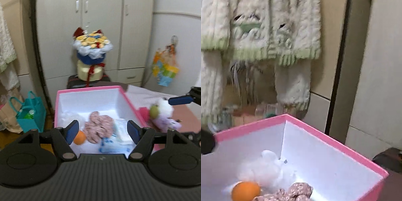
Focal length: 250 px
<question>depth check: the spot at pixel (x=379, y=63) vs the spot at pixel (x=201, y=168), which is farther
Reply in plain English.</question>
<answer>I'd go with the spot at pixel (x=379, y=63).</answer>
<question>depth check: the spot at pixel (x=262, y=7) vs the spot at pixel (x=284, y=103), which is farther
Reply in plain English.</question>
<answer>I'd go with the spot at pixel (x=284, y=103).</answer>
<question>depth check: the spot at pixel (x=390, y=160) vs the spot at pixel (x=289, y=15), which is farther
Reply in plain English.</question>
<answer>I'd go with the spot at pixel (x=289, y=15).</answer>
<question>Is the spot at pixel (x=278, y=59) in excess of 200 cm from the lens?</question>
<answer>no</answer>
<question>The spot at pixel (x=289, y=15) is how far from the spot at pixel (x=379, y=63)? In cm, please. Round it. Reply in plain English.</question>
<answer>Estimated: 44 cm.</answer>
<question>Taking depth into account, what's the distance between the spot at pixel (x=262, y=7) and the spot at pixel (x=390, y=160)? In cm, please. Round it. Reply in plain English.</question>
<answer>About 76 cm apart.</answer>
